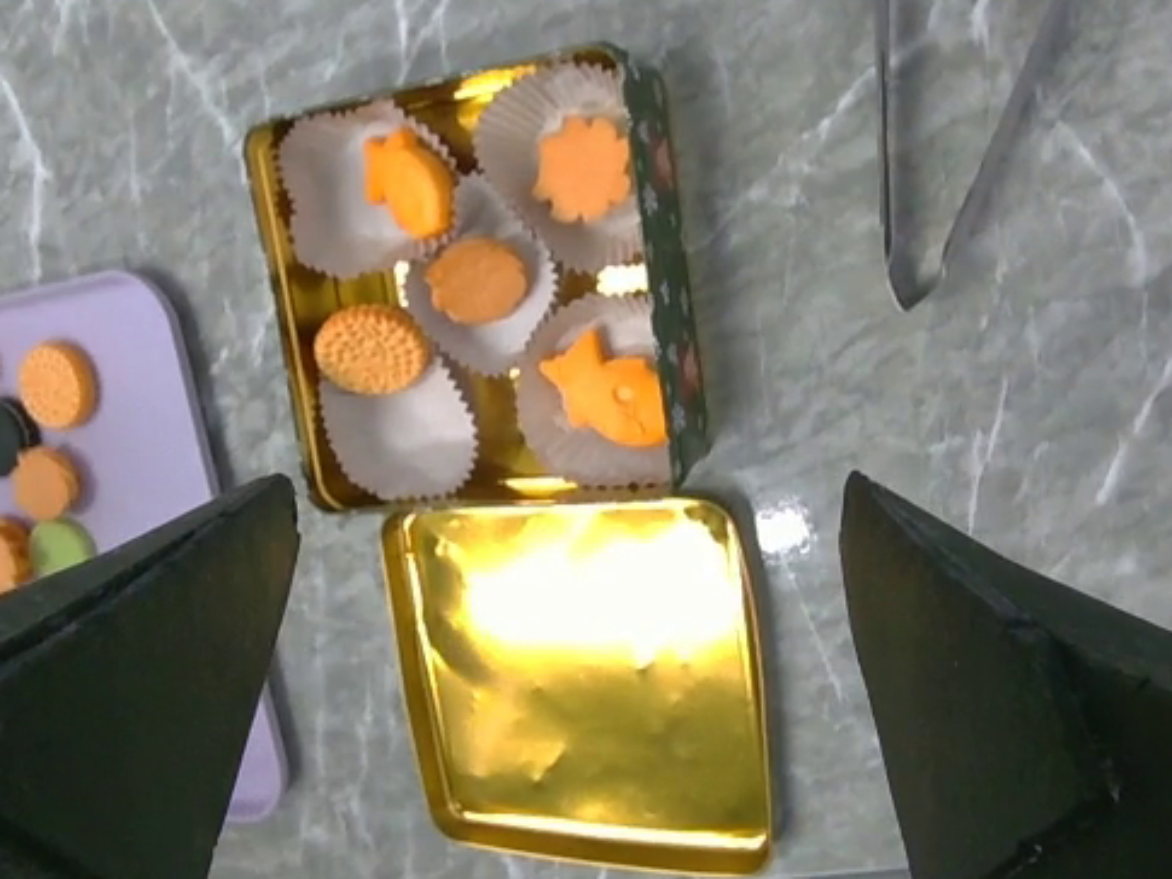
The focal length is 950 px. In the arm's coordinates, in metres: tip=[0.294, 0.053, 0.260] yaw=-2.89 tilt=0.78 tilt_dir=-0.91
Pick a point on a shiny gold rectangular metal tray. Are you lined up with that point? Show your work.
Shiny gold rectangular metal tray: pixel (581, 648)
Where the gripper would land if lowered vertically: (818, 329)
Gap right in the picture ≈ -0.102 m
Gap up in the picture ≈ -0.152 m
Picture right, in the arm's axes = (cos(yaw), sin(yaw)) = (cos(-2.89), sin(-2.89)) = (-0.969, -0.249)
Picture up, in the arm's axes = (-sin(yaw), cos(yaw)) = (0.249, -0.969)
Move = gap right * picture right + gap up * picture up = -0.102 * (-0.969, -0.249) + (-0.152) * (0.249, -0.969) = (0.061, 0.173) m
Target = tip + move = (0.294, 0.053) + (0.061, 0.173) = (0.355, 0.226) m
Length of the move = sqrt(0.061^2 + 0.173^2) = 0.183 m
Lined up (within 0.02 m)? 0.183 >= 0.02, so no
